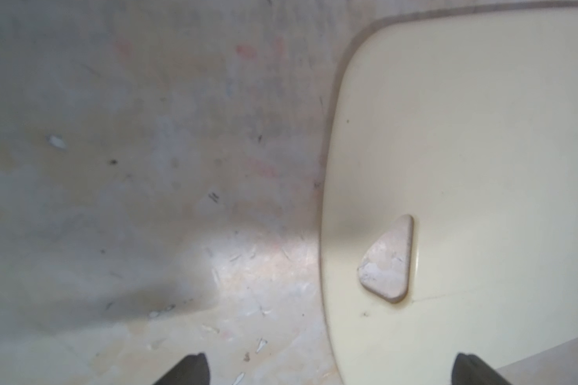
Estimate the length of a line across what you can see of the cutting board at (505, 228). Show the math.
Physical size ≈ 20.1 cm
Endpoints: (505, 11), (505, 364)
Apparent size = 364 - 11 = 353 px
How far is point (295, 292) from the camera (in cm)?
11.5
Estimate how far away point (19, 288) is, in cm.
8.4
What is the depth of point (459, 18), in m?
0.094
